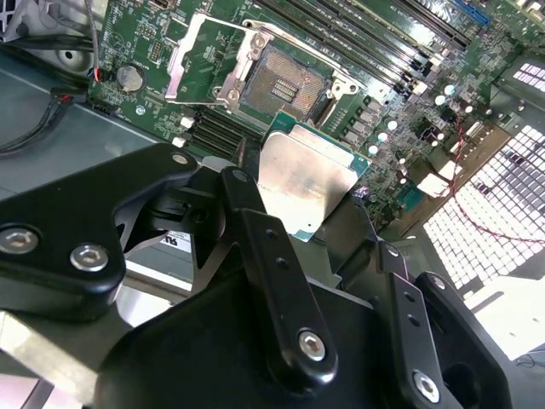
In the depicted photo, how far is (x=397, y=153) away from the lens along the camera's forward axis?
11.84 inches

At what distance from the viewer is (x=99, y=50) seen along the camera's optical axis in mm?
259

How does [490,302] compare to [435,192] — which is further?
[435,192]

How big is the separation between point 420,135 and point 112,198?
0.881 ft

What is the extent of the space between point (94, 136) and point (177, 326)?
24.6 cm

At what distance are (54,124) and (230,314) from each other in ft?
0.76

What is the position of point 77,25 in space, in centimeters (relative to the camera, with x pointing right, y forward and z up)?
(-15.3, 26.2, 14.0)

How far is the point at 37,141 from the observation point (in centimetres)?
22.2

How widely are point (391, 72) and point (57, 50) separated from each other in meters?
0.27

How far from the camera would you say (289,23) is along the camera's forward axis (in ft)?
0.80

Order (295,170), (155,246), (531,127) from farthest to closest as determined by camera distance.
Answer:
(531,127)
(155,246)
(295,170)

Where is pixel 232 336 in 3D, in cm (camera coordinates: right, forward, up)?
(-0.7, 6.4, -2.5)

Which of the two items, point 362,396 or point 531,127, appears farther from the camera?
point 531,127

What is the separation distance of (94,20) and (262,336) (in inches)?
11.44

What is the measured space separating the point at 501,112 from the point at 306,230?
217 mm

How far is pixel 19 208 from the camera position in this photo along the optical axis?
6.4cm

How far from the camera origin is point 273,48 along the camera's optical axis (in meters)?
0.25

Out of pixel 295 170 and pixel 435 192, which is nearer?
pixel 295 170

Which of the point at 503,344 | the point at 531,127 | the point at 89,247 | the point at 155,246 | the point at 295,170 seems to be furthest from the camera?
the point at 503,344

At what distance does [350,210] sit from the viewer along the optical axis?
144mm

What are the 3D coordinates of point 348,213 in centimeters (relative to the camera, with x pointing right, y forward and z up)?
(3.3, 14.4, -0.5)

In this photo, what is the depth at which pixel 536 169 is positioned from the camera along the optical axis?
0.23 meters

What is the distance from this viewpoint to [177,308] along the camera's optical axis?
0.07 m
